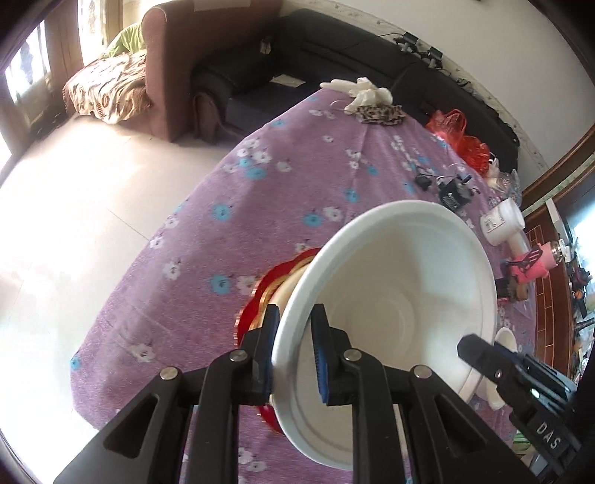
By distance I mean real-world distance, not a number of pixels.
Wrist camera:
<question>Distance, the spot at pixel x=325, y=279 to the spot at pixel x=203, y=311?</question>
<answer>approximately 6.5 inches</answer>
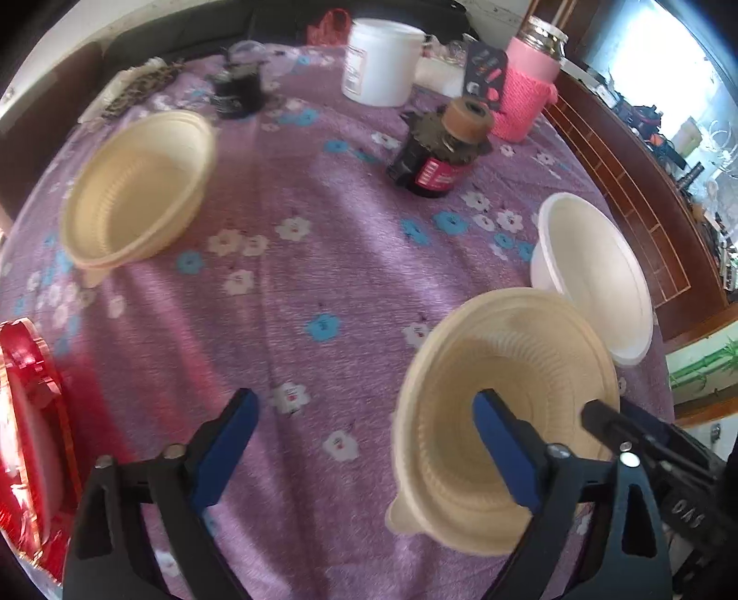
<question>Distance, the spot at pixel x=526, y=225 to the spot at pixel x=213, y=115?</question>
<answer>approximately 14.4 inches</answer>
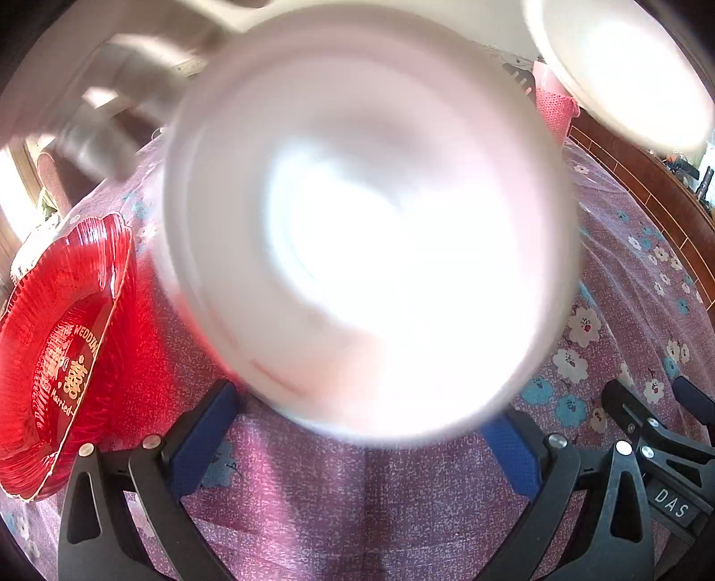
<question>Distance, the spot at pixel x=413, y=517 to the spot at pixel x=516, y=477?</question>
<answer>approximately 1.6 inches</answer>
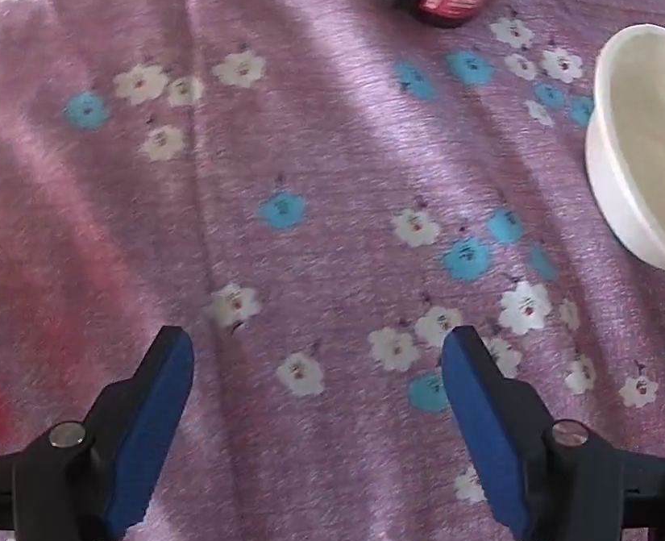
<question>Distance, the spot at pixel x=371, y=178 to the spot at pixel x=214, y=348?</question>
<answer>approximately 4.1 inches</answer>
